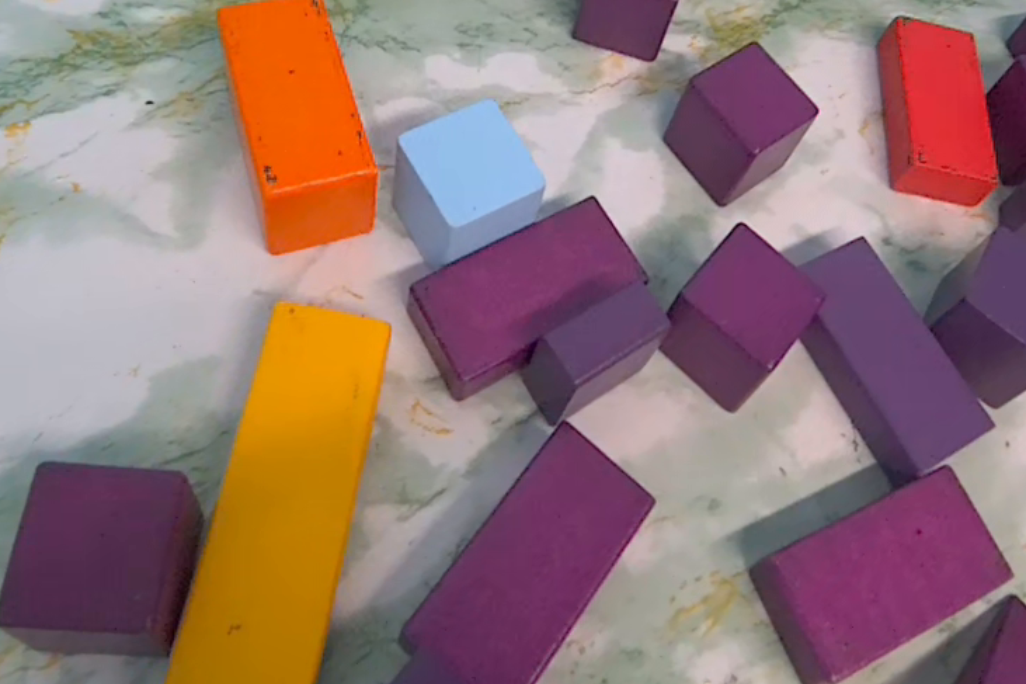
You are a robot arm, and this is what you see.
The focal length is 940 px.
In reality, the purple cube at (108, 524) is 3 cm wide.
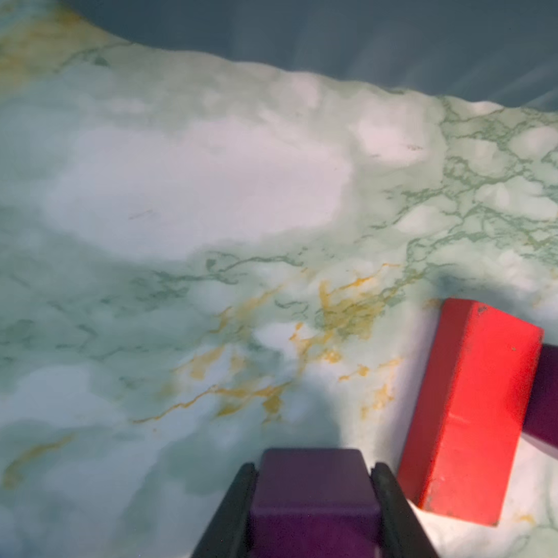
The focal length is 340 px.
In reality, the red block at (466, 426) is 3 cm wide.
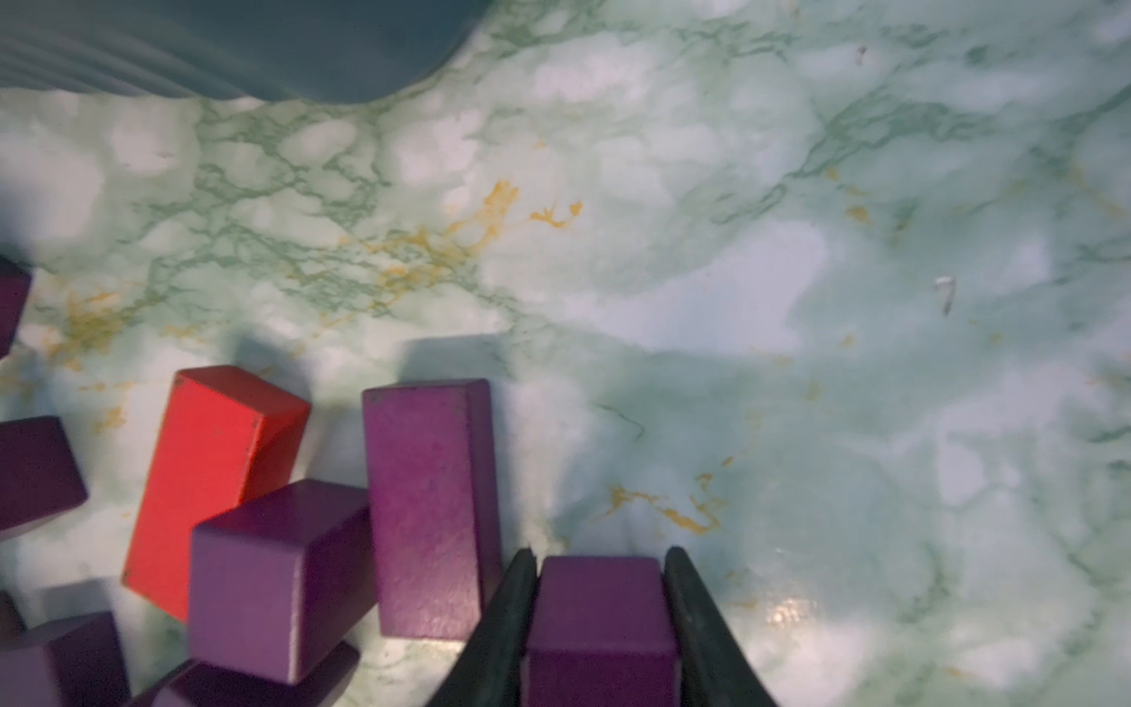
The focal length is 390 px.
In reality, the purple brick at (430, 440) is 3 cm wide.
